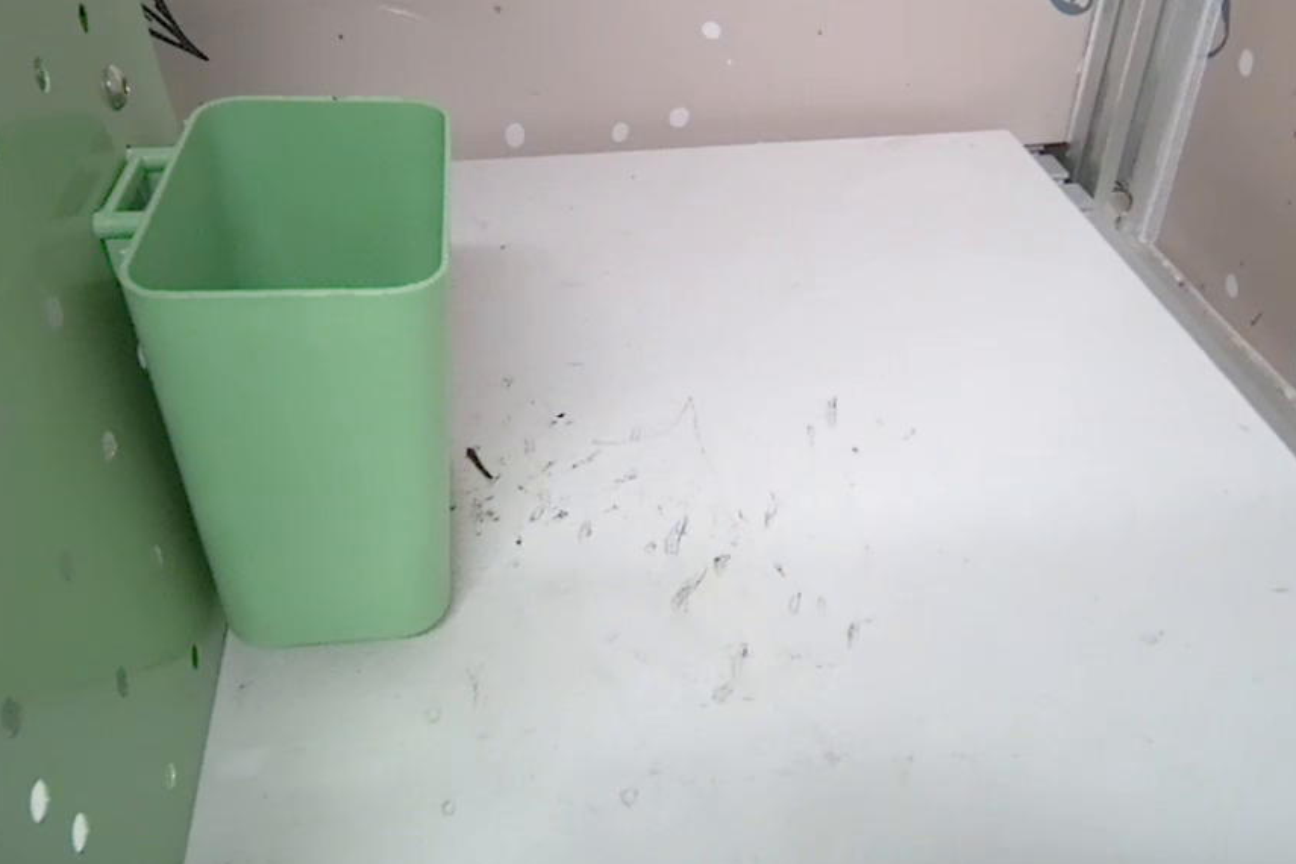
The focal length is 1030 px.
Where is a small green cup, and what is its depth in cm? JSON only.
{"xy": [299, 358], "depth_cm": 19.9}
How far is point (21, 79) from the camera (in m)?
0.181
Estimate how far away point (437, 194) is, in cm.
26.2
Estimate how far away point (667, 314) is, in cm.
37.6
